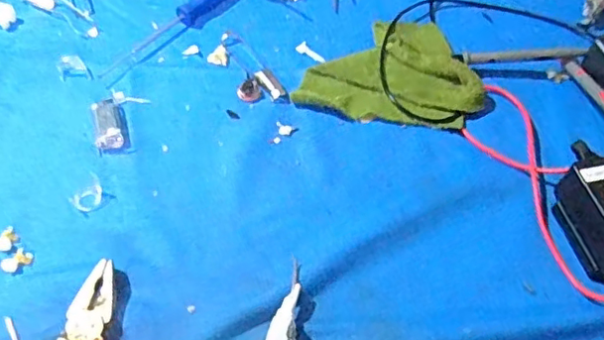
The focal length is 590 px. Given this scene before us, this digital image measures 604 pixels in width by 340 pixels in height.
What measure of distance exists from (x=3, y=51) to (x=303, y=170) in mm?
297

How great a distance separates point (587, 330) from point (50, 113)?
1.406 ft

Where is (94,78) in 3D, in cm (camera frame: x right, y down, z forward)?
(-17.9, -7.9, 50.7)

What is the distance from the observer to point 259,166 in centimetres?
45.3

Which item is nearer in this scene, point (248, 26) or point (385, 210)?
point (385, 210)

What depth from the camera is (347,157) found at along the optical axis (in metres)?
0.461

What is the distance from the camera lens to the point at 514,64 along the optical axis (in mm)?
526

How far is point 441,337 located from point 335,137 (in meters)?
0.175

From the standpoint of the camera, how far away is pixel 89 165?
0.451 meters

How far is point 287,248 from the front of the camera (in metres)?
0.403

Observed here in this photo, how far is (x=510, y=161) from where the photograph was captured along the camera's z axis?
458 millimetres

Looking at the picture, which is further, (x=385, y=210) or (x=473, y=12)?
(x=473, y=12)

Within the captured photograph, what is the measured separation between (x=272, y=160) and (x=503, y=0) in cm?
31.0

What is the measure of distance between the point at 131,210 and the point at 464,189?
0.816 ft

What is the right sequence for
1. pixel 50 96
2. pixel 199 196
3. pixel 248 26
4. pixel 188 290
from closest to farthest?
pixel 188 290
pixel 199 196
pixel 50 96
pixel 248 26

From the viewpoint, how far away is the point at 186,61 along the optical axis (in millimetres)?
521

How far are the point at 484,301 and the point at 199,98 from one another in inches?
10.83

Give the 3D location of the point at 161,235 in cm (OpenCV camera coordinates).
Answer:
(-9.9, 4.6, 41.6)

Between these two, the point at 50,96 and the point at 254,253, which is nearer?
the point at 254,253

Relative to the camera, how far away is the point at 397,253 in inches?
16.14

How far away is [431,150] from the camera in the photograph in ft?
1.547

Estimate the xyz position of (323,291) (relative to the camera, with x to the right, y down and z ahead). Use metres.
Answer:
(0.014, 0.079, 0.386)

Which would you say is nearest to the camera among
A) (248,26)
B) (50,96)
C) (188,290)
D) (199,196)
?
(188,290)
